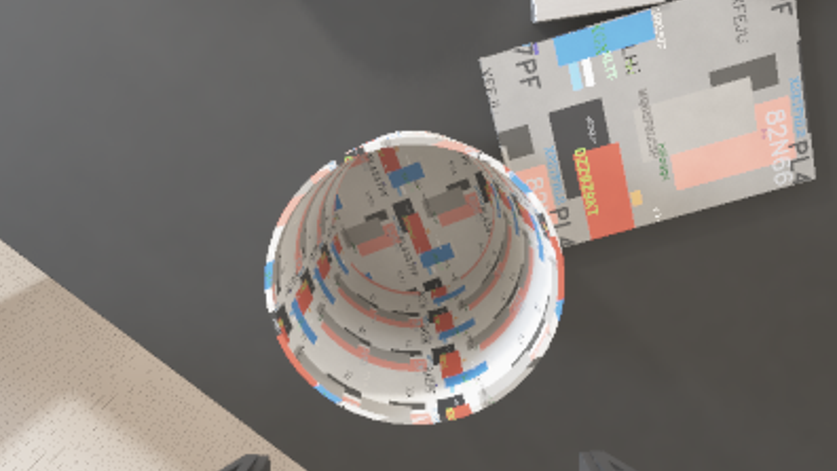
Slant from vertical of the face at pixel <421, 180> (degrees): 90
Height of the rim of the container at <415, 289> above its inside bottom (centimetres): 18
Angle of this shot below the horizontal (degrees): 78
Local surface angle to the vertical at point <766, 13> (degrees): 90
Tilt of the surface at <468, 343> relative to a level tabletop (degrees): 88
